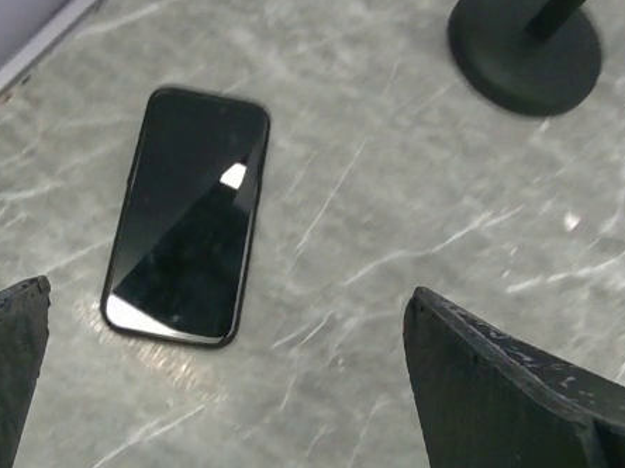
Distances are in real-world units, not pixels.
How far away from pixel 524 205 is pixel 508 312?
7.2 centimetres

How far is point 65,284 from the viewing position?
0.322 metres

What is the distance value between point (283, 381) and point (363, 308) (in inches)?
2.50

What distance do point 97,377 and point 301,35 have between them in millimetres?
251

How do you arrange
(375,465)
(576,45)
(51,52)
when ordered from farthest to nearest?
(576,45) > (51,52) > (375,465)

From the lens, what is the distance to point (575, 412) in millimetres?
79

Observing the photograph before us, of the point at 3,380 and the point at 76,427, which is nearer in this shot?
the point at 3,380

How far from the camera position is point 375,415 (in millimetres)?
342

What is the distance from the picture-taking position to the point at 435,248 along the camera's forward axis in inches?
14.98

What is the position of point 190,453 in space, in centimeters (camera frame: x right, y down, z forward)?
(-6.4, 11.4, 31.3)

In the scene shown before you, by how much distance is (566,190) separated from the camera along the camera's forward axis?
41.4 centimetres

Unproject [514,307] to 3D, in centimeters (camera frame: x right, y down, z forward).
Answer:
(12.1, 4.4, 38.1)

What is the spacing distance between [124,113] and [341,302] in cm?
17.3

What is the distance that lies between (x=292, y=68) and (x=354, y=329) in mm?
172

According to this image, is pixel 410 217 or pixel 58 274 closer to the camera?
pixel 58 274

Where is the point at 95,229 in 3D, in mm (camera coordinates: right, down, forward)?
(-124, -2, 334)

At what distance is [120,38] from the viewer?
37.3 cm

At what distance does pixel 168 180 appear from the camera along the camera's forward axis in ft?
1.121

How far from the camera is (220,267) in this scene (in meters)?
0.336

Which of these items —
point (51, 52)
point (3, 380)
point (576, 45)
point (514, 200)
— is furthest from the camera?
point (576, 45)

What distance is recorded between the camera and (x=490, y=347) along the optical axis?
4.16 inches

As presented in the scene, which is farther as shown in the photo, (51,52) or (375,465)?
(51,52)

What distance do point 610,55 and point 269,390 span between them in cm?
34.4
